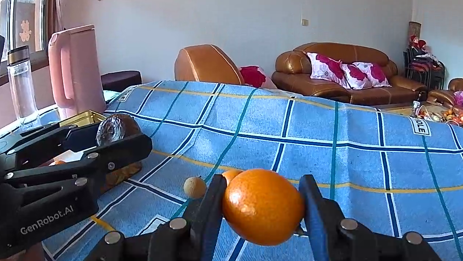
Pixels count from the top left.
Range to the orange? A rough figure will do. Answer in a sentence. Along the camera's viewing axis, the orange is 91 millimetres out.
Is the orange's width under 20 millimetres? No.
